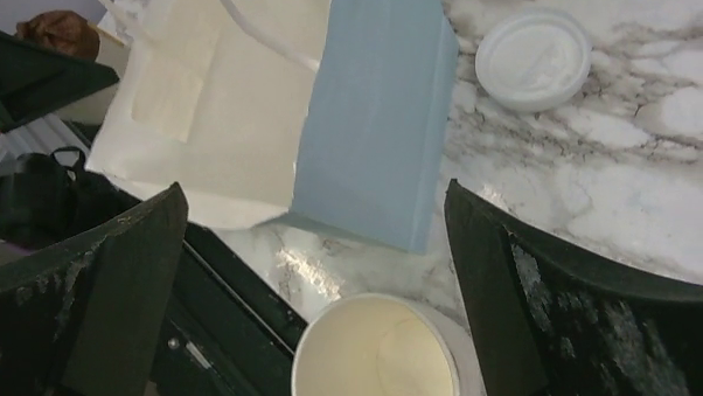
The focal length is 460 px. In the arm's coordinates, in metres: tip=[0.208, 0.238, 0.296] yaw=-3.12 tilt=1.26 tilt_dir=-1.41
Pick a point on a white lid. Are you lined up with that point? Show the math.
White lid: at (533, 61)
Where the gripper would land if lowered vertically: (453, 266)
Error right in the image: about 0.090 m
Error up in the image: about 0.168 m
Image right, in the arm's axes = (cos(yaw), sin(yaw)) = (cos(-3.12), sin(-3.12)) = (-1.000, -0.022)
Image up, in the arm's axes = (-sin(yaw), cos(yaw)) = (0.022, -1.000)
Move = error right * image right + error up * image up = 0.090 * (-1.000, -0.022) + 0.168 * (0.022, -1.000) = (-0.086, -0.170) m
New position = tip + move = (0.208, 0.238) + (-0.086, -0.170) = (0.122, 0.068) m
Distance to move = sqrt((-0.086)^2 + (-0.170)^2) = 0.191 m
Lined up (within 0.02 m)? 0.191 >= 0.02, so no
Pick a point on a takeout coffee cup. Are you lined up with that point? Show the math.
Takeout coffee cup: at (371, 376)
Where the gripper would land if lowered vertically: (453, 266)
Error right in the image: about -0.041 m
Error up in the image: about -0.074 m
Image right, in the arm's axes = (cos(yaw), sin(yaw)) = (cos(-3.12), sin(-3.12)) = (-1.000, -0.022)
Image up, in the arm's axes = (-sin(yaw), cos(yaw)) = (0.022, -1.000)
Move = error right * image right + error up * image up = -0.041 * (-1.000, -0.022) + (-0.074) * (0.022, -1.000) = (0.039, 0.075) m
New position = tip + move = (0.208, 0.238) + (0.039, 0.075) = (0.247, 0.313) m
Distance to move = sqrt(0.039^2 + 0.075^2) = 0.085 m
Lined up (within 0.02 m)? 0.085 >= 0.02, so no
